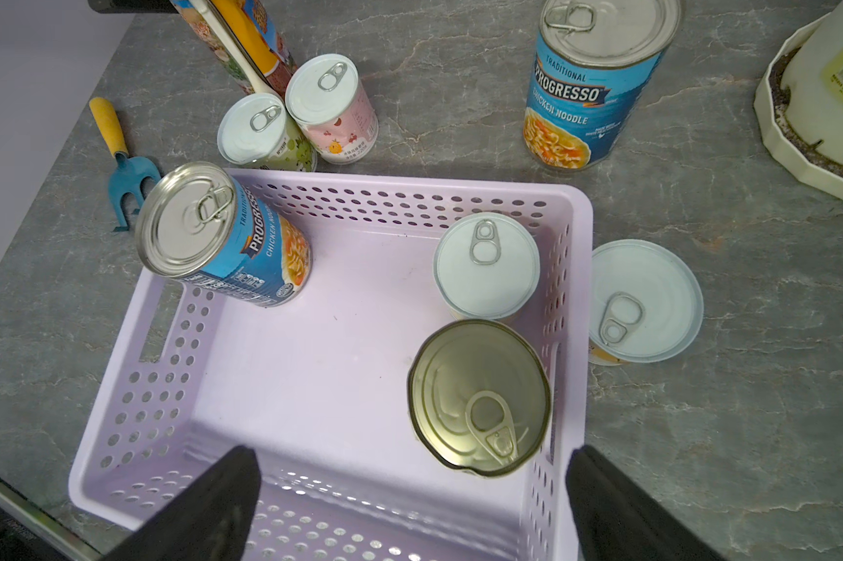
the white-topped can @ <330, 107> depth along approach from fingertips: 27.7 centimeters.
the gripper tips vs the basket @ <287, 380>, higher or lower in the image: Lower.
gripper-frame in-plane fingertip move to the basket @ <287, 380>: Left: 11.5 centimeters and down: 12.8 centimeters.
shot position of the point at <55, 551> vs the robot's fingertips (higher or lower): Lower.
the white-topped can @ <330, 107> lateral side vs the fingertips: Left.
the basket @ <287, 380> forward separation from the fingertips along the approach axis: 17.4 centimeters.
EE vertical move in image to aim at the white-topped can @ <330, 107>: Up.
